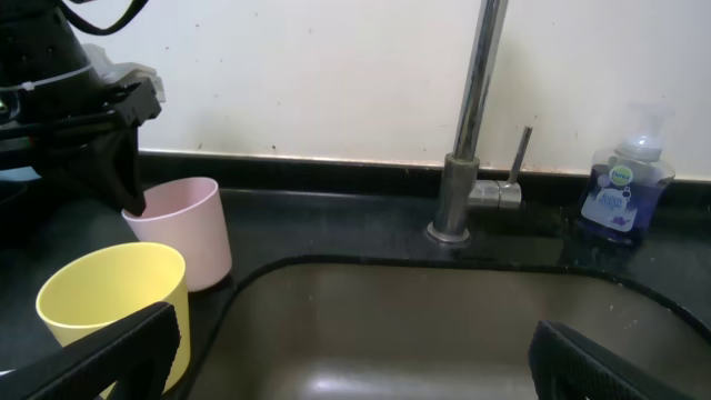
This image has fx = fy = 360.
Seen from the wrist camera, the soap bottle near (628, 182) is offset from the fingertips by 27.1cm right.
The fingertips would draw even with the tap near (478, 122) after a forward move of 26.4cm.
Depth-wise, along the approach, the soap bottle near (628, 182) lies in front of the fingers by 28.0cm.
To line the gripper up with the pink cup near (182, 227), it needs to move 13.8cm left.
